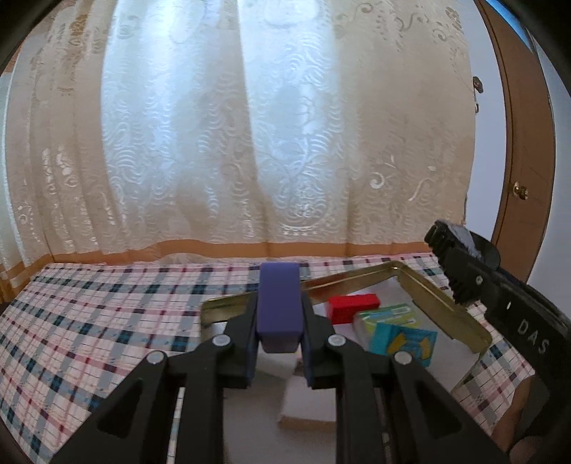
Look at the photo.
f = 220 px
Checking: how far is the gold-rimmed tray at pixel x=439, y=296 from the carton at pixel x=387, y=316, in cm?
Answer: About 8.7 cm.
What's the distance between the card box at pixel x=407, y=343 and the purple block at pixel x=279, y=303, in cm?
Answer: About 15.3 cm.
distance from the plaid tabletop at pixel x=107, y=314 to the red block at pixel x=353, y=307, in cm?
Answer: About 35.3 cm.
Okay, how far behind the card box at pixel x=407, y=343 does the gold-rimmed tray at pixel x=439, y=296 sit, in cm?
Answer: About 6.3 cm.
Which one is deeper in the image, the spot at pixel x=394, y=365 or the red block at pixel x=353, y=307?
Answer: The red block at pixel x=353, y=307.
